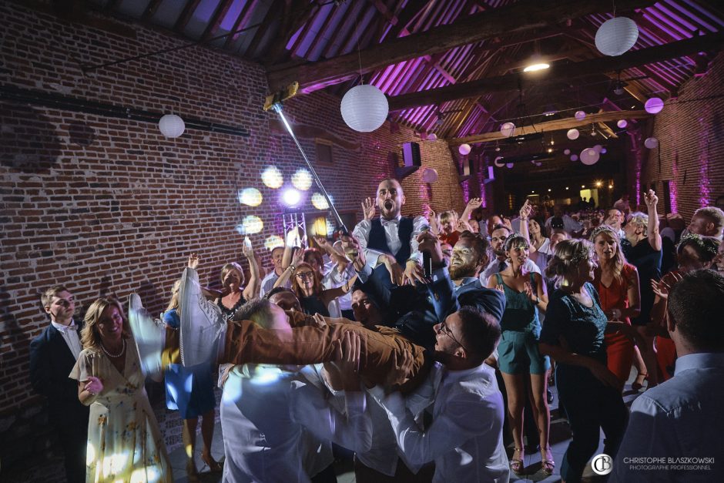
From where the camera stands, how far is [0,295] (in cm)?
335

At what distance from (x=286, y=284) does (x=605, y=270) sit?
2736 millimetres

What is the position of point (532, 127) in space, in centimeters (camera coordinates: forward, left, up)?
(1539, -677, 452)

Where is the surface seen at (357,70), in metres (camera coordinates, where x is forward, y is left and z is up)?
(6.20, 0.07, 2.73)

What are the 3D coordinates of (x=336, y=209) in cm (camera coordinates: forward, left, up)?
(812, 52, 68)

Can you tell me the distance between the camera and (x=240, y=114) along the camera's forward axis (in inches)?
238

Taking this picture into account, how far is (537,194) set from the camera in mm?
26266

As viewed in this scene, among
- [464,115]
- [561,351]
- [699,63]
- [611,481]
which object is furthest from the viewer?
[464,115]

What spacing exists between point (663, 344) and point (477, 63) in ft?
37.2

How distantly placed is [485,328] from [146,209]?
4.37 m

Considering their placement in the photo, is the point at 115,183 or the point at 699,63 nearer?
the point at 115,183

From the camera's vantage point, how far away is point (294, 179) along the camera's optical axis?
7.08 metres

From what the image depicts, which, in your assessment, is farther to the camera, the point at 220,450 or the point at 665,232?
the point at 665,232

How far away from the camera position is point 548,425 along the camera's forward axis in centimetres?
278

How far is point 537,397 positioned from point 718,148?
9125mm

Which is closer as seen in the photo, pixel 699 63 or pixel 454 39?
pixel 454 39

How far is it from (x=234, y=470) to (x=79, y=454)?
182 centimetres

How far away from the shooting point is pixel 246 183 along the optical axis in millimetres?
6016

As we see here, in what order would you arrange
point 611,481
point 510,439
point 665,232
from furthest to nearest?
point 665,232
point 510,439
point 611,481

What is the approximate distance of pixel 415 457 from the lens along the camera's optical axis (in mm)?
1413

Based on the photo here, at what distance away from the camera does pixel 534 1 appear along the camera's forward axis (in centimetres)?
524

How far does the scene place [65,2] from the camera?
387 cm

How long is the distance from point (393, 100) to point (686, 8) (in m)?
5.80
